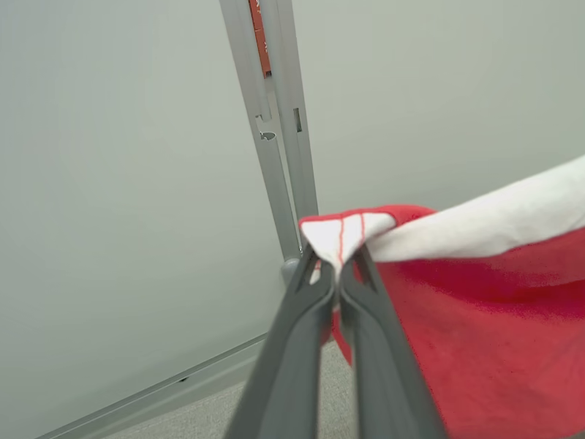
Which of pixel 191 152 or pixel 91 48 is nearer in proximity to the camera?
pixel 91 48

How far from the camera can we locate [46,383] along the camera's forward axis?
0.591 m

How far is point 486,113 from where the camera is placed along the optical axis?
58.4 cm

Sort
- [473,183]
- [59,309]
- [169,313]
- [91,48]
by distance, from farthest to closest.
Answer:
1. [473,183]
2. [169,313]
3. [59,309]
4. [91,48]

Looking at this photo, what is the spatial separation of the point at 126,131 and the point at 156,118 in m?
0.038

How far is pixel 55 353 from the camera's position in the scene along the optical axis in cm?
56.7

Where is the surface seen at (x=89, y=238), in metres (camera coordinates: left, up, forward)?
(0.268, -0.025, 0.492)

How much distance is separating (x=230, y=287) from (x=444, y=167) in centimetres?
43.1

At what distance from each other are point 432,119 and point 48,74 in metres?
0.509

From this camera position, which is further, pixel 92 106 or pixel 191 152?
pixel 191 152

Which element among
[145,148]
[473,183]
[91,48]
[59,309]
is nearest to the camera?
[91,48]

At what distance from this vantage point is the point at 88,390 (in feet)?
2.057

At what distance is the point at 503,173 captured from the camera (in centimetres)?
67.3

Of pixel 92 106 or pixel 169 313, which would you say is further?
pixel 169 313

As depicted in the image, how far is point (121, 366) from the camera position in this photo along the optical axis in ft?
2.045

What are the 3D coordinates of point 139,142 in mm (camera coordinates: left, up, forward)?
(185, 94, 449)

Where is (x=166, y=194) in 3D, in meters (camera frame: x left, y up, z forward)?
(0.168, 0.034, 0.493)

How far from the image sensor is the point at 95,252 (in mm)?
505

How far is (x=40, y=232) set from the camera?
0.468 m

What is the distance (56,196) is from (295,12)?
364mm

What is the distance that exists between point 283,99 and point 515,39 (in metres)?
0.388

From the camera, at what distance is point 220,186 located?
1.683 ft

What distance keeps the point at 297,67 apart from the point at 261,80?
0.050m
